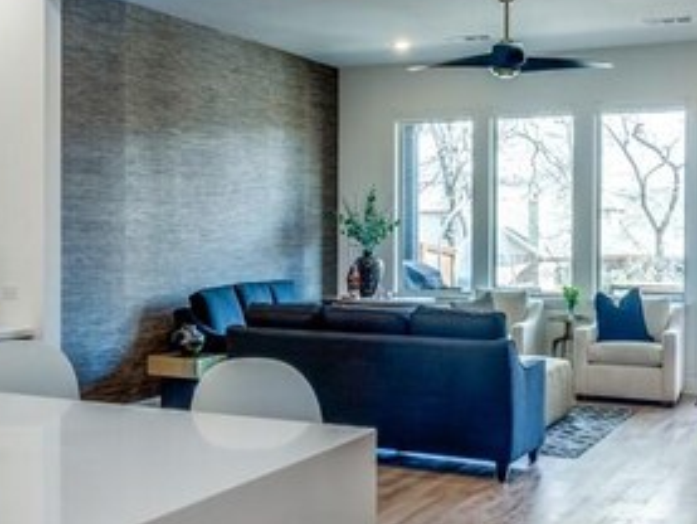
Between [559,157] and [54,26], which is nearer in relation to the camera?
[54,26]

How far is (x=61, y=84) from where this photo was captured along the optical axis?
246 inches

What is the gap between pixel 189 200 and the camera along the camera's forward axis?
8.13 meters

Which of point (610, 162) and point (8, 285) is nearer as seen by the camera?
point (8, 285)

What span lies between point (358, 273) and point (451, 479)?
3.85 m

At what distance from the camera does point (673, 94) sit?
9.50 m

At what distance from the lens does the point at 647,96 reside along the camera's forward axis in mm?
9566

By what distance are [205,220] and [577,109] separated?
3.53m

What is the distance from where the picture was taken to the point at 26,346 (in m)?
3.15

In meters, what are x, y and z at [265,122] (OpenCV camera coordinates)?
(-0.72, -1.20, 9.41)

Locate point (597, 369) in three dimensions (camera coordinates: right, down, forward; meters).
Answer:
(1.89, 0.82, 8.87)

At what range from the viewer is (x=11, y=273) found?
6.01 metres

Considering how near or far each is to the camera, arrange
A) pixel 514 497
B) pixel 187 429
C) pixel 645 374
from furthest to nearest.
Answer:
pixel 645 374 > pixel 514 497 > pixel 187 429

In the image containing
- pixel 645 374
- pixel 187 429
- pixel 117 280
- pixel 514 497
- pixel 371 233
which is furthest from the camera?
pixel 371 233

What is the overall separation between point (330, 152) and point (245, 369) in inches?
316

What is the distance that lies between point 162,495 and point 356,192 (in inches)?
356

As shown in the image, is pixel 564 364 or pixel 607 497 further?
pixel 564 364

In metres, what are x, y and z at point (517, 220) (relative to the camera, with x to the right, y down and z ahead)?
(1.48, -0.38, 10.13)

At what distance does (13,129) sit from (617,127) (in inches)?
220

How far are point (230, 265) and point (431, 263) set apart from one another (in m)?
2.47

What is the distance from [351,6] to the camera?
7.68 meters

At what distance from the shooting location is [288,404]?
267cm

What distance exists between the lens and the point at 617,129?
9.72m
